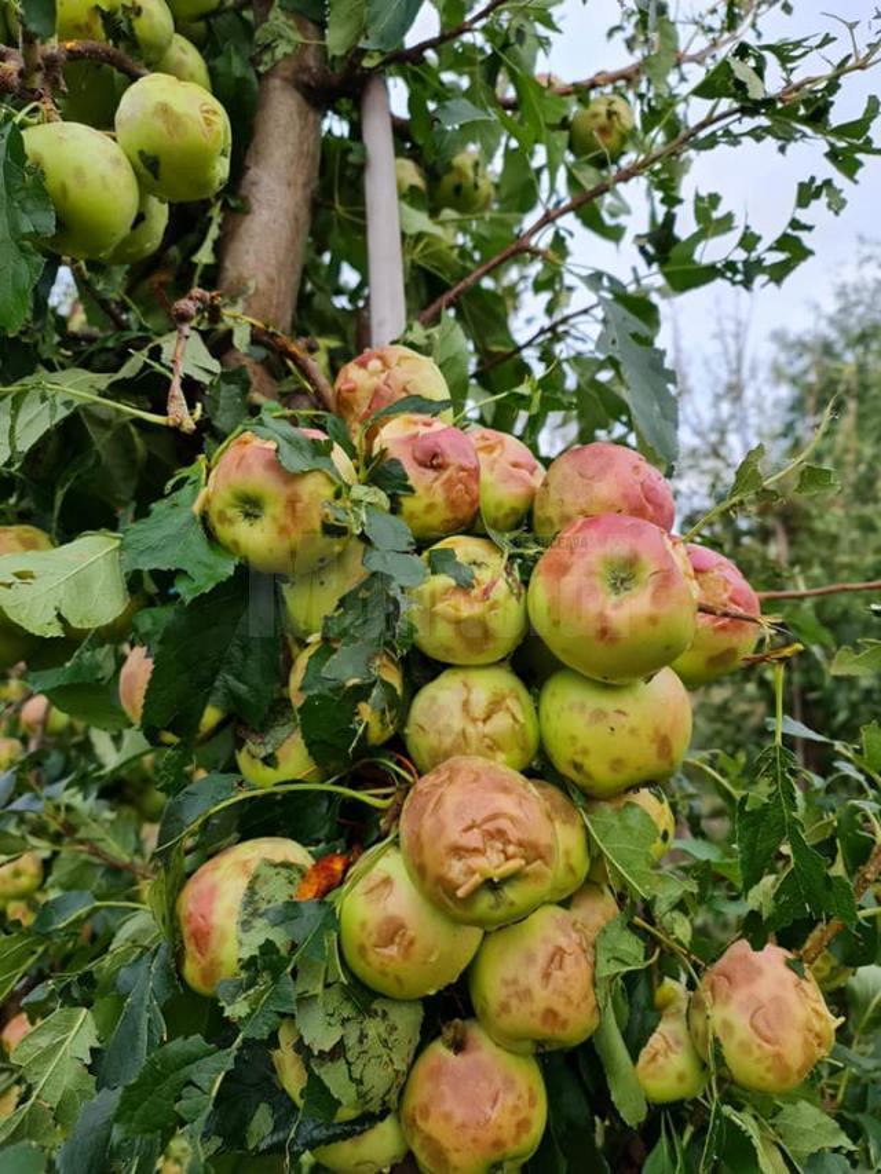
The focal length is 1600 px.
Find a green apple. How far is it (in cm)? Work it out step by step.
Position in the image: (175, 138)
Endpoints: (139, 79), (211, 196)
Size in pixels = sqrt((211 - 139)**2 + (196 - 79)**2) = 137 px
Physical size ~ 6.9 cm
Distance = focal length * physical size / size in pixels = 1600 * 6.9 / 137 = 80.6 cm
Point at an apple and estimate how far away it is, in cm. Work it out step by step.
Position in the image: (479, 841)
Endpoints: (434, 770), (525, 915)
Size in pixels = sqrt((525 - 434)**2 + (915 - 770)**2) = 171 px
Physical size ~ 6.9 cm
Distance = focal length * physical size / size in pixels = 1600 * 6.9 / 171 = 64.6 cm
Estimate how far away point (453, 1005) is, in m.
0.711
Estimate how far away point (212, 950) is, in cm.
68.4
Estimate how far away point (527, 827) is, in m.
0.644
